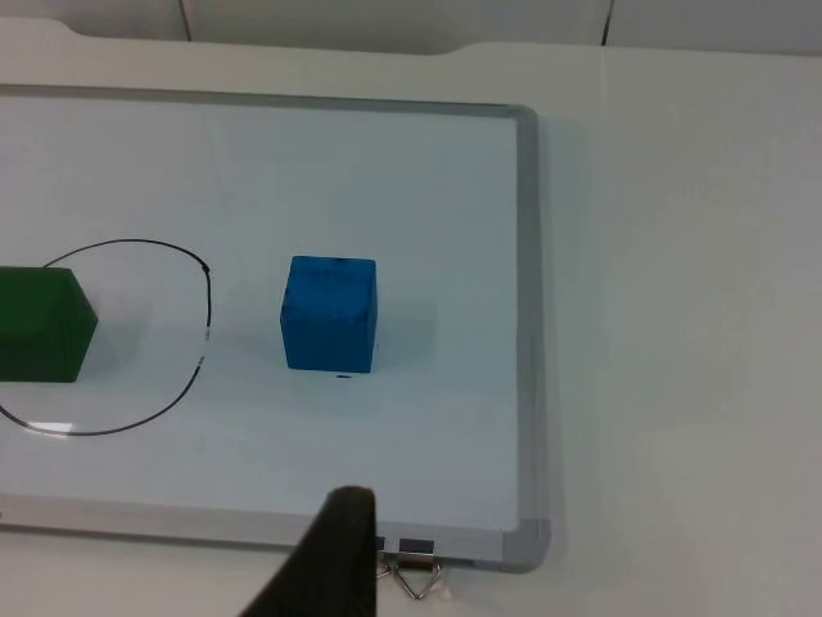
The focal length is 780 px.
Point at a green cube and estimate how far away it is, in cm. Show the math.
Pixel: (45, 325)
Endpoints: (48, 268), (48, 382)
Apparent size = 382 - 268 = 114 px
True size ≈ 6.6 cm
Depth = focal length * true size / apparent size = 780 * 6.6 / 114 = 45.2 cm
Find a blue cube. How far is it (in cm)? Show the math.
Pixel: (330, 315)
Endpoints: (326, 370), (331, 257)
Apparent size = sqrt((331 - 326)^2 + (370 - 257)^2) = 113 px
True size ≈ 6.7 cm
Depth = focal length * true size / apparent size = 780 * 6.7 / 113 = 46.2 cm
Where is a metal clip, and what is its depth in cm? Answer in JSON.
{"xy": [414, 566], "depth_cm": 39.4}
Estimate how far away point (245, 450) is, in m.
0.435
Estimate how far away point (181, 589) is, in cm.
39.2
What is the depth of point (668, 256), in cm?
53.0
